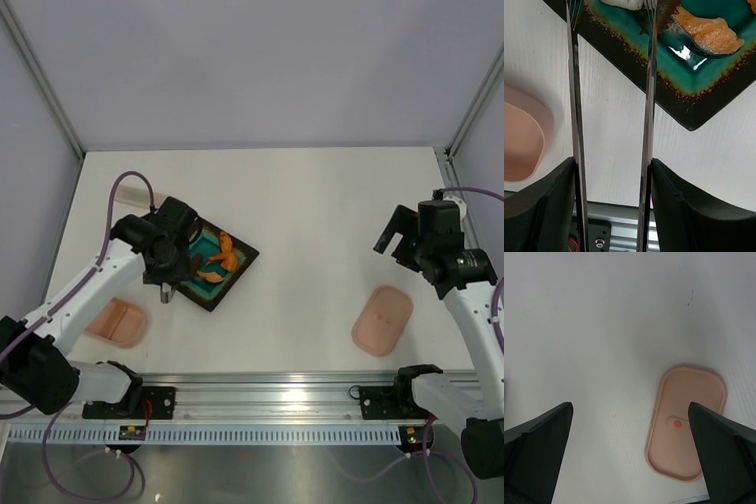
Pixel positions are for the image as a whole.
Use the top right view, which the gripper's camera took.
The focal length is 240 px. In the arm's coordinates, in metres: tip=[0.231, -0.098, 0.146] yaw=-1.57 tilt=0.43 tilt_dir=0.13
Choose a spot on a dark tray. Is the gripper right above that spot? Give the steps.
Dark tray: at (697, 112)
Spot straight below the gripper: (622, 98)
Offset right in the picture ≈ 0.079 m
Offset up in the picture ≈ -0.006 m
Picture right, in the arm's axes = (cos(yaw), sin(yaw)) = (cos(-1.57), sin(-1.57)) = (0.001, -1.000)
Picture up, in the arm's axes = (-sin(yaw), cos(yaw)) = (1.000, 0.001)
Move = offset right × picture right + offset up × picture up = 0.079 × (0.001, -1.000) + (-0.006) × (1.000, 0.001) = (-0.006, -0.079) m
New position = tip + move = (0.231, -0.098) + (-0.006, -0.079) = (0.225, -0.177) m
Length of the move = √((-0.006)² + (-0.079)²) = 0.079 m
Lined up (within 0.02 m)? 0.079 ≥ 0.02, so no
